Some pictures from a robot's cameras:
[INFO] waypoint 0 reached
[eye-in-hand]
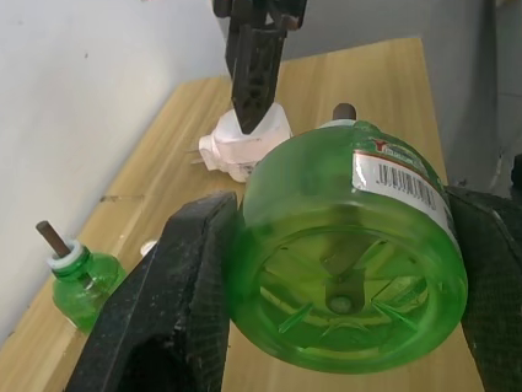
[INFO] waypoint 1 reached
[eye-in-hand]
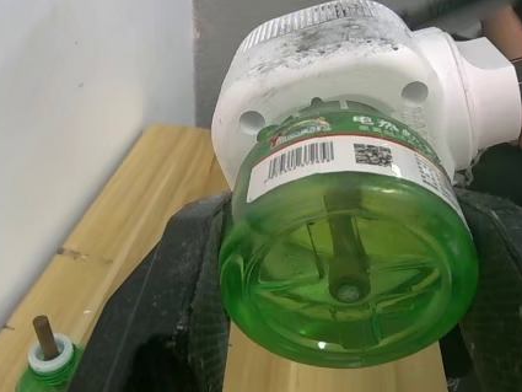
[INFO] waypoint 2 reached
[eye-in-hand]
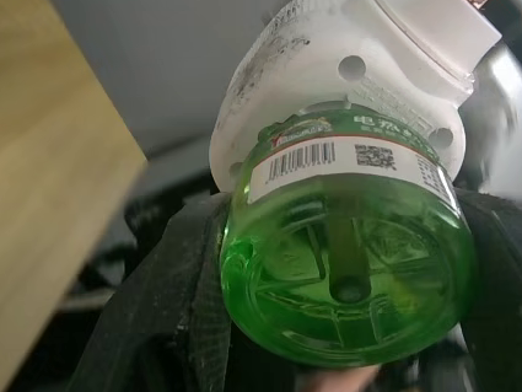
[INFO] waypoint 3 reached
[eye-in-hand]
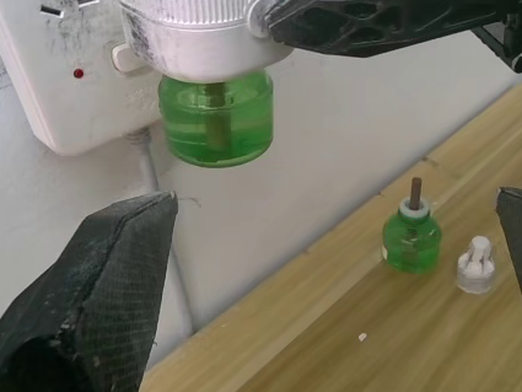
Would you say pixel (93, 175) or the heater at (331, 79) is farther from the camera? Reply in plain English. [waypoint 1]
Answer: Comparing how far pixel (93, 175) and the heater at (331, 79) are from the camera, the farther is pixel (93, 175).
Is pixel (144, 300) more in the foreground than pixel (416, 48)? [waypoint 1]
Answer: Yep.
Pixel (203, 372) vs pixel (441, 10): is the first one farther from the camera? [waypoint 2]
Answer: Nope.
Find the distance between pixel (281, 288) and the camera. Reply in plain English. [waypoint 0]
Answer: Pixel (281, 288) sits 3.6 inches from the camera.
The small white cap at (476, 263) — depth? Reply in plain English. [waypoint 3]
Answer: Along the camera's viewing axis, the small white cap at (476, 263) is 12.9 inches out.
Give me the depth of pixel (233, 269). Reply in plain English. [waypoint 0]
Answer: Pixel (233, 269) has a depth from the camera of 3.5 inches.
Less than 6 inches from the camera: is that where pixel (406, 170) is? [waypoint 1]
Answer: Yep.
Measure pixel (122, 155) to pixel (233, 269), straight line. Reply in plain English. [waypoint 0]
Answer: The direct distance between pixel (122, 155) and pixel (233, 269) works out to 16.2 inches.
